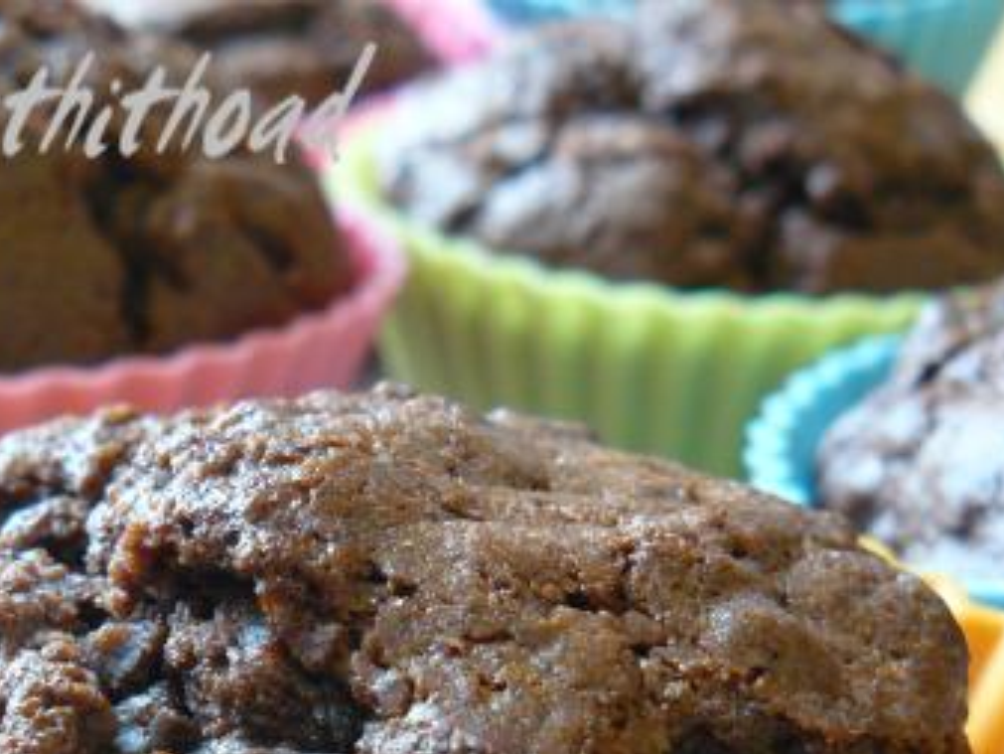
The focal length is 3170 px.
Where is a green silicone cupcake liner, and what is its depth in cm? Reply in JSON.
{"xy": [603, 335], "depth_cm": 26.4}
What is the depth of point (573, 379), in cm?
26.9
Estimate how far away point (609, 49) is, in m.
0.281
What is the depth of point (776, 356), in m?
0.260
